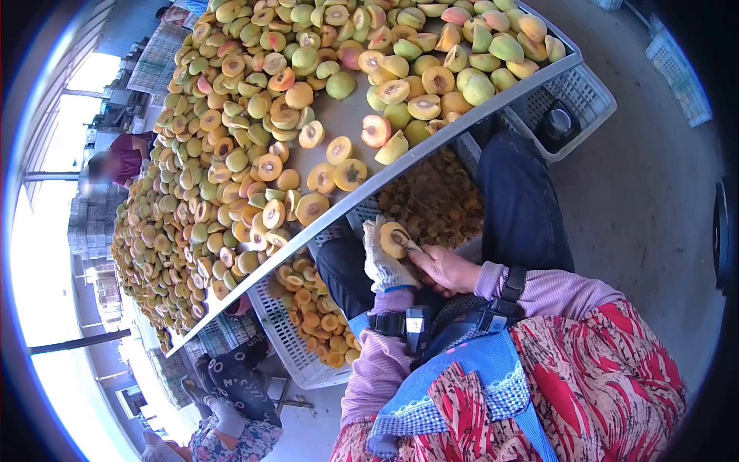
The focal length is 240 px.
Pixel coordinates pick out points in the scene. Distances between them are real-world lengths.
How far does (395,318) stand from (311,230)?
21.6 centimetres

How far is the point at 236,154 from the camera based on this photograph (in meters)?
0.492

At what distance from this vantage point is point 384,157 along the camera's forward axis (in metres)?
0.367

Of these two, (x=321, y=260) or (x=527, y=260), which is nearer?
(x=527, y=260)

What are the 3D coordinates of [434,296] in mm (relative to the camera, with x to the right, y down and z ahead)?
(104, 98, 376)

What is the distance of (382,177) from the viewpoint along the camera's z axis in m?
0.364

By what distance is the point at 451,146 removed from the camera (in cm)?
71.7

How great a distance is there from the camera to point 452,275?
1.030 feet

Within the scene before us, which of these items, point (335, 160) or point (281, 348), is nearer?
point (335, 160)

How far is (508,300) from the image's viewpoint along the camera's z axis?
271mm

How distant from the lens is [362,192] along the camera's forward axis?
15.05 inches

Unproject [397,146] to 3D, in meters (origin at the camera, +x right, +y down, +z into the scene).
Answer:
(0.041, -0.145, 0.357)

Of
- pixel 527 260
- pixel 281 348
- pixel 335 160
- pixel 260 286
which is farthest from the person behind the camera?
pixel 260 286

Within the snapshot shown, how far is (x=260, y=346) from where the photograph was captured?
846 mm

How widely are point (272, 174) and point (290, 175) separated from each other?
4.5 cm

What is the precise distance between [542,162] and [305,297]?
774 millimetres

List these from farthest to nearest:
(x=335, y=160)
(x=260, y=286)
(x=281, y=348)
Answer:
(x=260, y=286), (x=281, y=348), (x=335, y=160)

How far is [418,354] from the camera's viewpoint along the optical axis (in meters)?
0.311

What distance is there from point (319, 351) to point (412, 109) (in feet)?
2.730

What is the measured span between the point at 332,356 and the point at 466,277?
0.642 metres

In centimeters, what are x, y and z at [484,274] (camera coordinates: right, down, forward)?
(15.2, 5.1, 29.2)

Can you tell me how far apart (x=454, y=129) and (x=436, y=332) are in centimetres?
32.2
